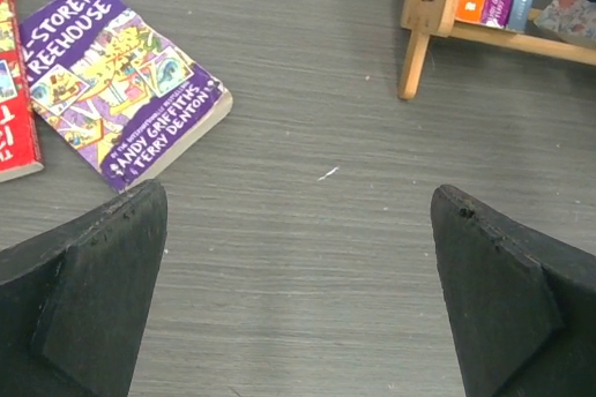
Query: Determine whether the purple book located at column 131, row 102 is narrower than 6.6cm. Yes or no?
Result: No.
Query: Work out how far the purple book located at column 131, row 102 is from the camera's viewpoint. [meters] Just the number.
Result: 0.442
